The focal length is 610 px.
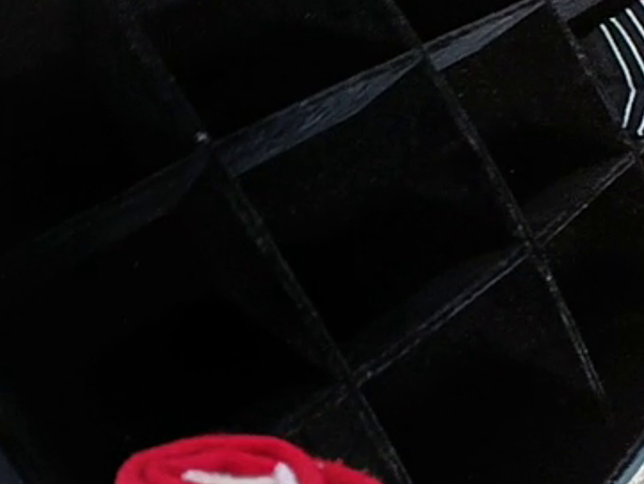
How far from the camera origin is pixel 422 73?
8.01 inches

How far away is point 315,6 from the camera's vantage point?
8.35 inches

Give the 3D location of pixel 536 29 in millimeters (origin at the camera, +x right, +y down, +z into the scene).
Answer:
(93, -91, 241)

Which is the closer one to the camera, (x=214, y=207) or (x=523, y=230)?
(x=214, y=207)

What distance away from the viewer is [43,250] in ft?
0.469

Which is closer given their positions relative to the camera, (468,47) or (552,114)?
(468,47)

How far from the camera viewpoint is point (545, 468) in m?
0.195

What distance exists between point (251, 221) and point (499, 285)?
97mm

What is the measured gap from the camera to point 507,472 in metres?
0.199

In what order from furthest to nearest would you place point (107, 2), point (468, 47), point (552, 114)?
point (552, 114) → point (468, 47) → point (107, 2)

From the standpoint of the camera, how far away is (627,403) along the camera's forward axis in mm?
209

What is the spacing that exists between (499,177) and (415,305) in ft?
0.176

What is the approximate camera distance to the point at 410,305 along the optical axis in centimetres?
19.9

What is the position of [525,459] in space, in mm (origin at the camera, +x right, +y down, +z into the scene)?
(75, 75, 202)

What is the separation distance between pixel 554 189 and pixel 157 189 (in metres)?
0.157

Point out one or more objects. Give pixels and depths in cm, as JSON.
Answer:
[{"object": "box", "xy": [54, 344], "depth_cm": 17.9}]

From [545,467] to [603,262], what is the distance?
10.8cm

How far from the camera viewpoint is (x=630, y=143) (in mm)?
242
